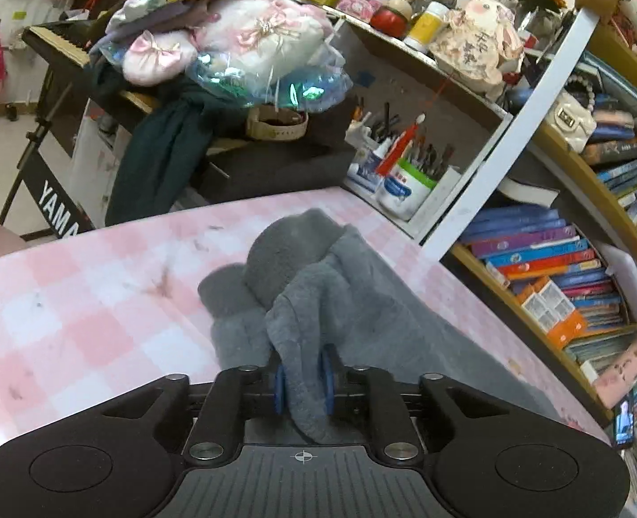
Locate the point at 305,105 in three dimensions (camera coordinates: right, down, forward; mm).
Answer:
(-16, -199, 400)

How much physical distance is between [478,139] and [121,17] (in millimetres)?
789

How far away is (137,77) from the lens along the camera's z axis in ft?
0.965

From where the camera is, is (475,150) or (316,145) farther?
(475,150)

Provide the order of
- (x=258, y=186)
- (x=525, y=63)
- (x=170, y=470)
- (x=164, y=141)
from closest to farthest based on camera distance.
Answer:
(x=170, y=470)
(x=164, y=141)
(x=258, y=186)
(x=525, y=63)

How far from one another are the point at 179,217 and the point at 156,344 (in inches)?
4.66

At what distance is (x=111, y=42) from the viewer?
31.7 centimetres

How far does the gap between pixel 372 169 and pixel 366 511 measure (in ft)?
2.288

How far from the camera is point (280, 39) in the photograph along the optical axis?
348 millimetres

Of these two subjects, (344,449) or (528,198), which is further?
(528,198)

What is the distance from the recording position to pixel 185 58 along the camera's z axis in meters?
0.316

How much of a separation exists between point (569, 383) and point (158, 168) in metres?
0.843

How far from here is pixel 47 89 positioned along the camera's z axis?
1.420m

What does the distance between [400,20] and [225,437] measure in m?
0.717

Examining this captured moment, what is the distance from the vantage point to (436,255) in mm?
566

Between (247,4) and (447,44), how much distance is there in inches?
13.71

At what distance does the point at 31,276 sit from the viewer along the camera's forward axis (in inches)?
4.62

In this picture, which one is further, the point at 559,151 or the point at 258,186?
the point at 559,151

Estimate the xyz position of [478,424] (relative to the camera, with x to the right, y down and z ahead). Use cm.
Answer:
(3.7, 3.7, 6.3)

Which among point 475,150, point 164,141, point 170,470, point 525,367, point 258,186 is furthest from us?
point 475,150

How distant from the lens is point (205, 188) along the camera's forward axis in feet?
1.118

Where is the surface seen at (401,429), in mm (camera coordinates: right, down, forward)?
(19, 38, 66)

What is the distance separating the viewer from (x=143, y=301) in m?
0.154
